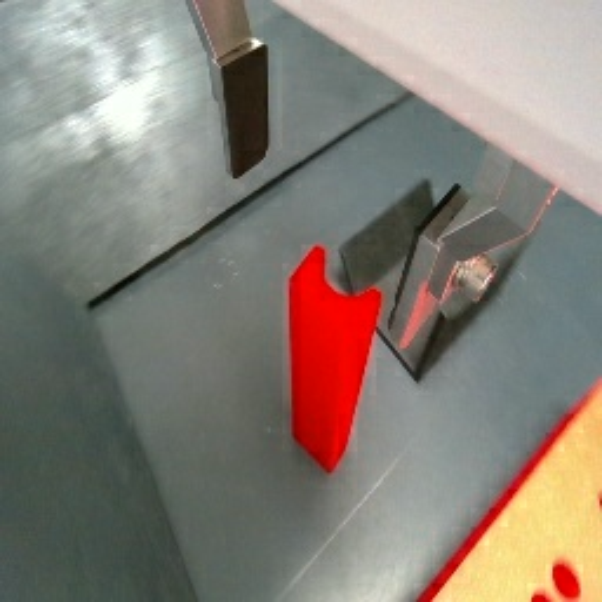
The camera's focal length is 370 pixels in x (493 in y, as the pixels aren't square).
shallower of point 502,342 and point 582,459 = Point 582,459
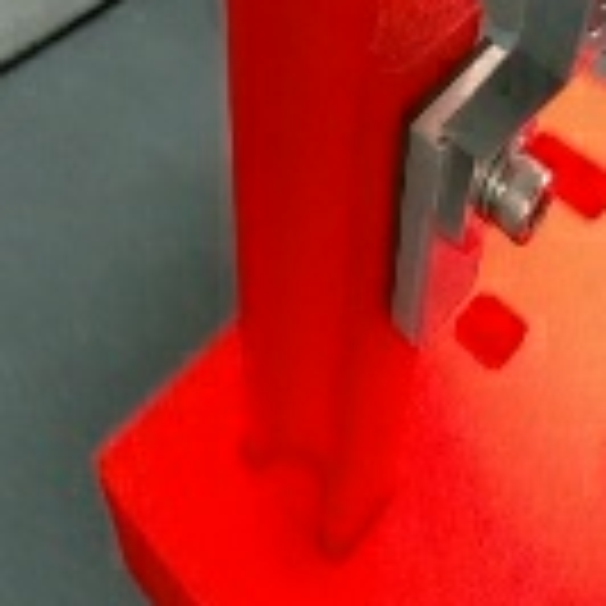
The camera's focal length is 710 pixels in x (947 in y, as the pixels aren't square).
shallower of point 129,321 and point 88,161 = Point 129,321
